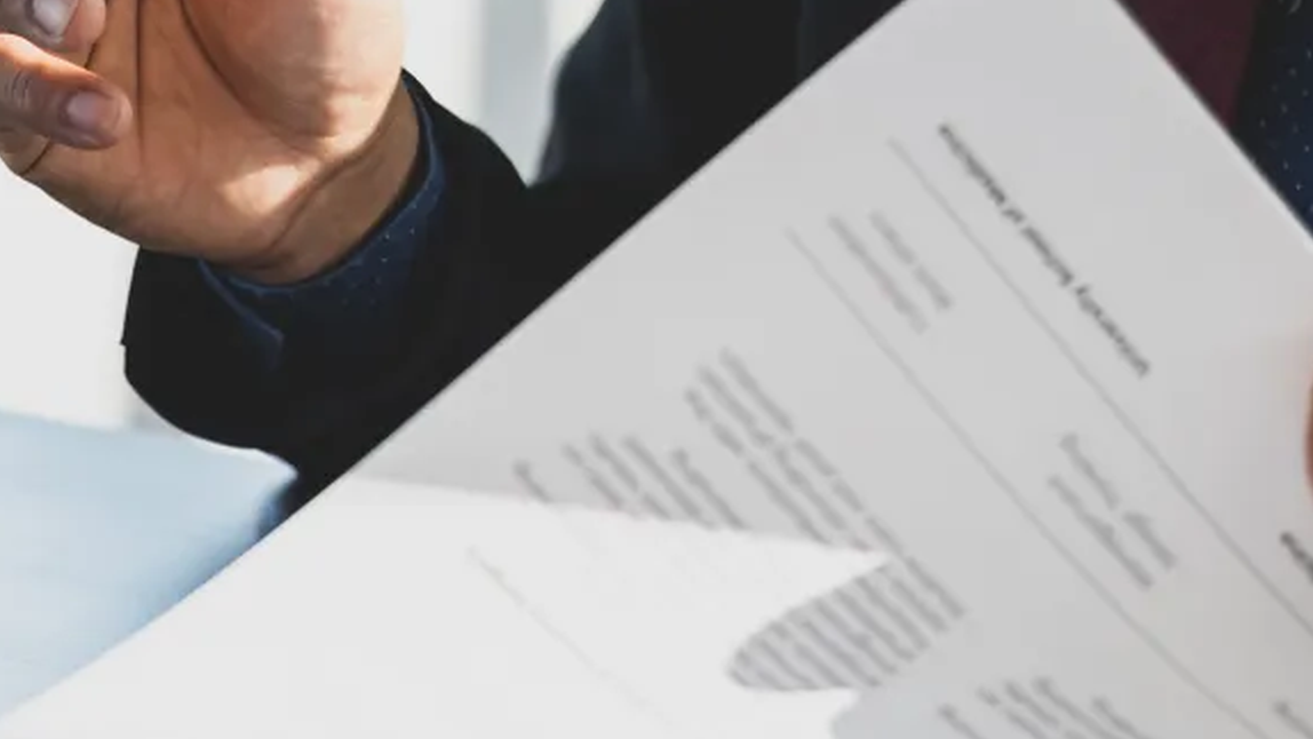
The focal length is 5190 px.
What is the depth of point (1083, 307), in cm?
99.2
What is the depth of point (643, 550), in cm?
101.5
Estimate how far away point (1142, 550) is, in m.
0.99
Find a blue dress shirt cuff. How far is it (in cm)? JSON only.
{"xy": [353, 275], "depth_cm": 134.2}
